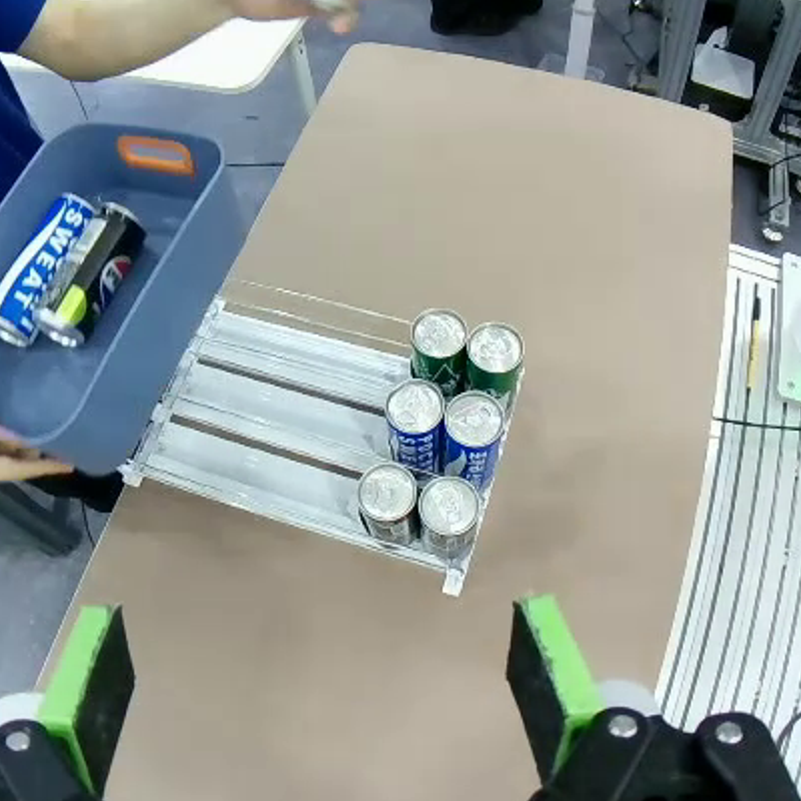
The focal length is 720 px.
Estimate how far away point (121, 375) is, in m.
0.568
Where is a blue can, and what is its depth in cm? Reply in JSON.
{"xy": [9, 313], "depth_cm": 61.6}
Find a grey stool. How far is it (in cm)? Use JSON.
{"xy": [19, 515], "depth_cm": 150.2}
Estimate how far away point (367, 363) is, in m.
0.792
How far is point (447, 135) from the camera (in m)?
0.933
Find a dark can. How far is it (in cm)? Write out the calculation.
Location: (111, 243)
Edges: (51, 340), (131, 212)
Apparent size = √((131 − 51)² + (340 − 212)²) = 151 px
Actual size ≈ 14.0 cm
Distance from the camera = focal length × actual size ÷ apparent size = 720 × 14.0 ÷ 151 = 66.8 cm
